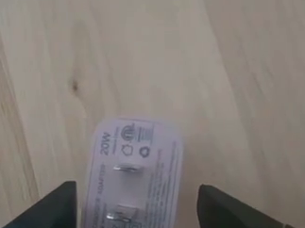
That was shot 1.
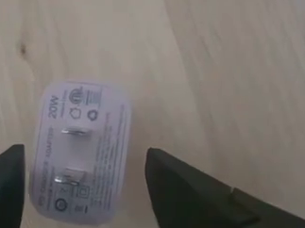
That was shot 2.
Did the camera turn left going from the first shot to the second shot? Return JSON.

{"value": "no"}

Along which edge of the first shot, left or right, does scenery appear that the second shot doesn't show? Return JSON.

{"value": "left"}

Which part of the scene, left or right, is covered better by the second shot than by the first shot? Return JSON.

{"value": "right"}

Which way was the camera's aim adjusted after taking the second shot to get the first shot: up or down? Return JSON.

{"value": "up"}

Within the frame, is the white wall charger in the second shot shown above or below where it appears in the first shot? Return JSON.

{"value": "above"}

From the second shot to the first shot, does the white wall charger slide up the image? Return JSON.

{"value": "no"}

